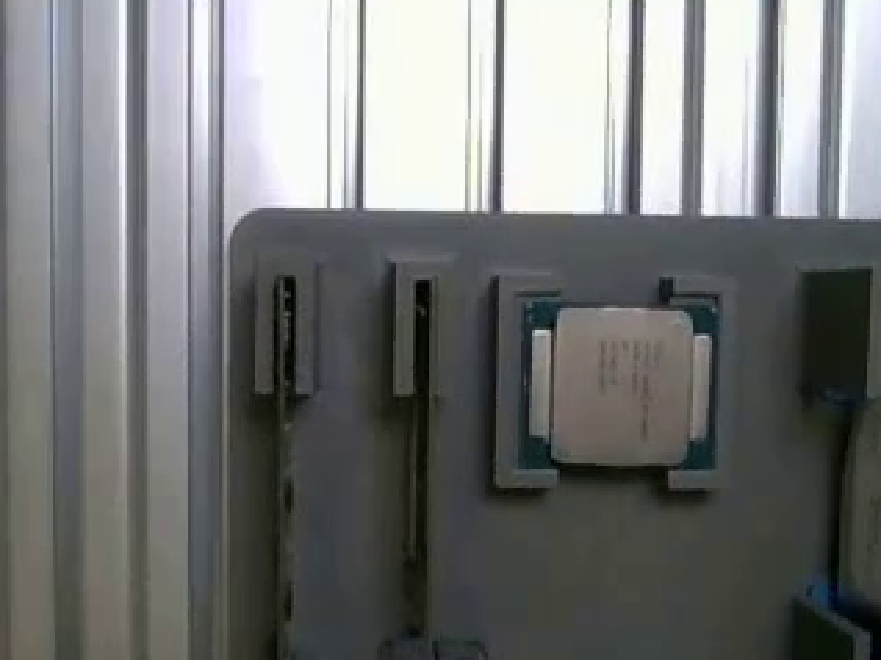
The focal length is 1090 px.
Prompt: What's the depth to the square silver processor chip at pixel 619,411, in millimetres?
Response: 293 mm

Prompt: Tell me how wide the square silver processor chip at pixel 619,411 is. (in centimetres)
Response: 3.8 cm

